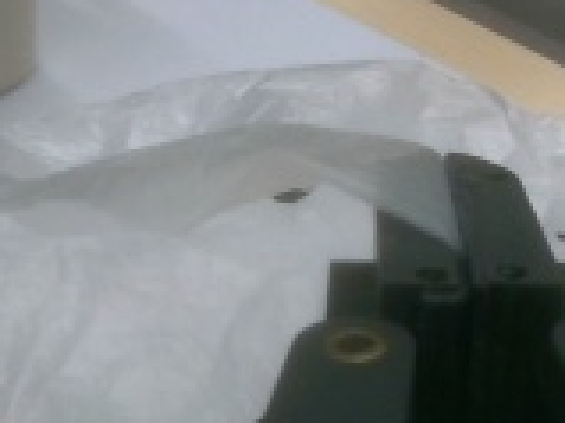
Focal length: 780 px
**Question:** What's the depth to the spot at pixel (x=325, y=403)?
1. 64 millimetres
2. 44 millimetres
**Answer:** 1

**Question:** Which lies at the greater depth: the spot at pixel (x=559, y=350) or the spot at pixel (x=200, y=90)?
1. the spot at pixel (x=559, y=350)
2. the spot at pixel (x=200, y=90)
**Answer:** 2

**Question:** Estimate depth: the spot at pixel (x=300, y=72).
1. 167 millimetres
2. 280 millimetres
**Answer:** 2

**Question:** How far does the spot at pixel (x=97, y=97) sit from the spot at pixel (x=559, y=350)?
1. 73 millimetres
2. 157 millimetres
3. 336 millimetres
**Answer:** 3

**Question:** How far off is the spot at pixel (x=101, y=97) from whoever took this picture?
1. 659 millimetres
2. 378 millimetres
3. 1149 millimetres
**Answer:** 2

**Question:** I want to know how far the spot at pixel (x=97, y=97) is from the camera.
1. 599 millimetres
2. 377 millimetres
3. 1511 millimetres
4. 952 millimetres
**Answer:** 2

